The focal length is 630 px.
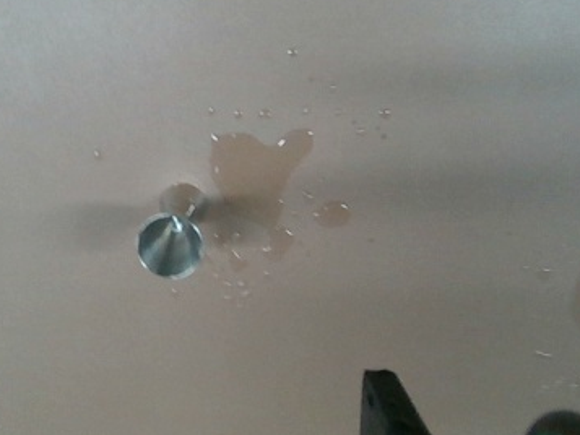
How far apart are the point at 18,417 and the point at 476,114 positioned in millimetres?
517

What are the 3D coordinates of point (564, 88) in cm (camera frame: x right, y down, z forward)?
(23.4, -11.2, 56.1)

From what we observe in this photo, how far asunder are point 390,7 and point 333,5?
0.157 ft

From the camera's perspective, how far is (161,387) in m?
0.61

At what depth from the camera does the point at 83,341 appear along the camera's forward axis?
0.59 metres

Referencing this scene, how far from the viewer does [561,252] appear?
0.60 metres

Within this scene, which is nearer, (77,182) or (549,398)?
(77,182)

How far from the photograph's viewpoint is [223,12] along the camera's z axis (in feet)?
1.70

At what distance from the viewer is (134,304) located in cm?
58.4

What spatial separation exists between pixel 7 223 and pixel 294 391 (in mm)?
314

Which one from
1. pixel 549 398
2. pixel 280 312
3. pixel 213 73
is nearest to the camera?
pixel 213 73

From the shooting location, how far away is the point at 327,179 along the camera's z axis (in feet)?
1.86

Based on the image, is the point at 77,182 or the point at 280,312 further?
the point at 280,312

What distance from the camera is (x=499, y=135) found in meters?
0.57

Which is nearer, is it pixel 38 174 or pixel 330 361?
pixel 38 174

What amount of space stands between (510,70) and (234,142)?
244 millimetres

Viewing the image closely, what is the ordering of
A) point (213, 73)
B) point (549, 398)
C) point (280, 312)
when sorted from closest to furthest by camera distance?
point (213, 73)
point (280, 312)
point (549, 398)

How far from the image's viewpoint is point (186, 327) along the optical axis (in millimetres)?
594

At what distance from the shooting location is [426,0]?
0.53 m

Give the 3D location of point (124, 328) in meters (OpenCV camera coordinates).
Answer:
(-0.157, 0.105, 0.590)

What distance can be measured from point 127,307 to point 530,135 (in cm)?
39.3

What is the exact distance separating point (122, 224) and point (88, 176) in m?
0.05

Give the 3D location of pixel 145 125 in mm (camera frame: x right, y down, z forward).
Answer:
(-127, -81, 539)
